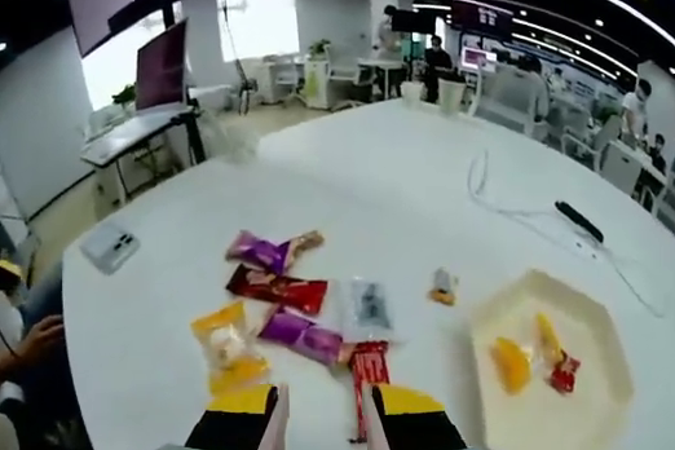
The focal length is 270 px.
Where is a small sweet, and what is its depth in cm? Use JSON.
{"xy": [290, 330], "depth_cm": 21.4}
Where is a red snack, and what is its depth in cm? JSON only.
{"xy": [304, 295], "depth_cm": 24.6}
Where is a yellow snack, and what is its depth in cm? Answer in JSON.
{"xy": [508, 356], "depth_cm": 17.6}
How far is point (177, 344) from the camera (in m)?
0.223
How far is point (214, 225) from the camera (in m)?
0.350
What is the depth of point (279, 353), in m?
0.216
